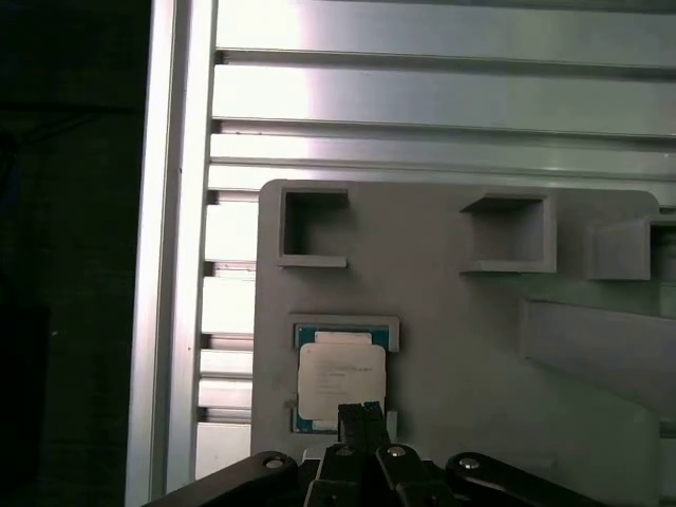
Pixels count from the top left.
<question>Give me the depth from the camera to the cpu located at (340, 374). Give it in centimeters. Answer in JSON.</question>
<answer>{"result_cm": 20.8}</answer>
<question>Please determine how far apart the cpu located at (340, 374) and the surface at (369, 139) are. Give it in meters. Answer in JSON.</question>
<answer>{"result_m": 0.128}</answer>
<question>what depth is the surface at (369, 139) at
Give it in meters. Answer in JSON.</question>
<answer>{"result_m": 0.236}</answer>
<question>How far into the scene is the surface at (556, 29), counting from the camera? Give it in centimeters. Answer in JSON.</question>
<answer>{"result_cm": 23.6}</answer>
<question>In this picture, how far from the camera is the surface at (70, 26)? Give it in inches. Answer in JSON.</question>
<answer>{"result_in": 43.2}</answer>
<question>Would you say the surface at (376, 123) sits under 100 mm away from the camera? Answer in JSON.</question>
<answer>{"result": false}</answer>
